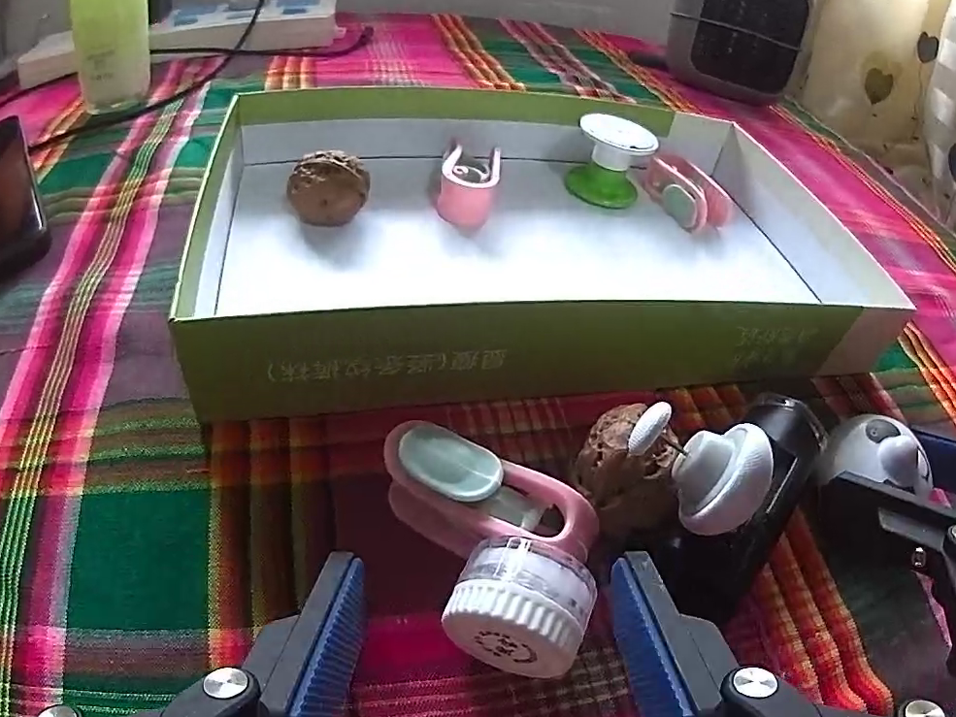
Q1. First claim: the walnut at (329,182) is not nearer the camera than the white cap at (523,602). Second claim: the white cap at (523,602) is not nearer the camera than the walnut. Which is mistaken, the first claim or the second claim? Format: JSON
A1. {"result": "the second claim"}

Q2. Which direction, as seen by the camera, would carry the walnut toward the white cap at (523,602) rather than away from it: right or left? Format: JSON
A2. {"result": "right"}

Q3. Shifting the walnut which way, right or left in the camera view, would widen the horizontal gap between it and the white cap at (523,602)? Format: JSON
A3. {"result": "left"}

